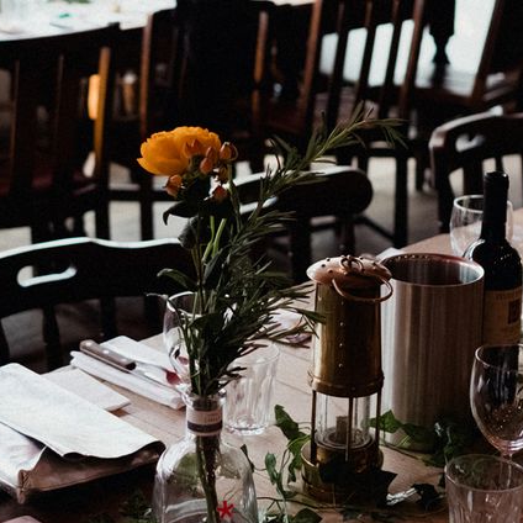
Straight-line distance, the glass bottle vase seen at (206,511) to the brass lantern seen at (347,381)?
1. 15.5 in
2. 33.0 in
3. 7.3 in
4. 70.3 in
3. 7.3 in
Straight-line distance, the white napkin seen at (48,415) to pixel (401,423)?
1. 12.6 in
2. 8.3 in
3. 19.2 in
1. 12.6 in
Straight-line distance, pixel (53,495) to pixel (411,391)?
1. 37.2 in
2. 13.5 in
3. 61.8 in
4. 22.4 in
2. 13.5 in
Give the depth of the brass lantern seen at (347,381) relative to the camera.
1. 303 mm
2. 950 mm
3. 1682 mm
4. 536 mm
3. 1682 mm
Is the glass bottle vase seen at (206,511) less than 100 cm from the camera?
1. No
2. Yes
1. No
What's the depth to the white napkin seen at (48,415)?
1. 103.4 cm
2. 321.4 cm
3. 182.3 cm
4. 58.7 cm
3. 182.3 cm
